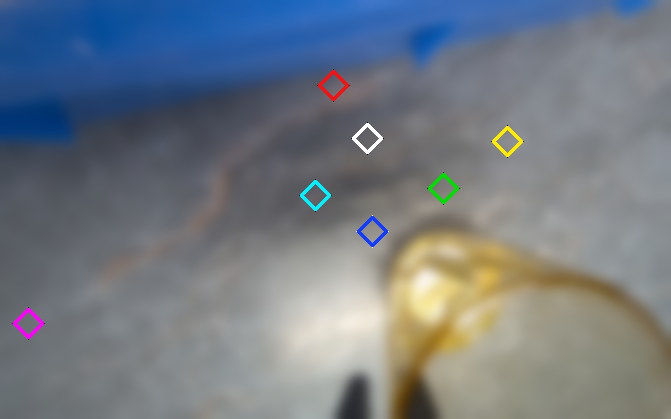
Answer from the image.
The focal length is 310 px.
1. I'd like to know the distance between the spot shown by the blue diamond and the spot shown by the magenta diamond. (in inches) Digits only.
7.0
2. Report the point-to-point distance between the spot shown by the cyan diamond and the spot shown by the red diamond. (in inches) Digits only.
2.0
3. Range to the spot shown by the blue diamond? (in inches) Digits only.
6.5
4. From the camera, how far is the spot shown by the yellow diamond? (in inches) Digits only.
6.1
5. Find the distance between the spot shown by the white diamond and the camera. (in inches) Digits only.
6.2
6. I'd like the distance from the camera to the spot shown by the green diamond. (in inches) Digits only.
6.3
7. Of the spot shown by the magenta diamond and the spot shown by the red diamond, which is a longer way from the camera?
spot shown by the magenta diamond
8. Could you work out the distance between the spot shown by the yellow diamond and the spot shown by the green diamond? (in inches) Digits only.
1.6
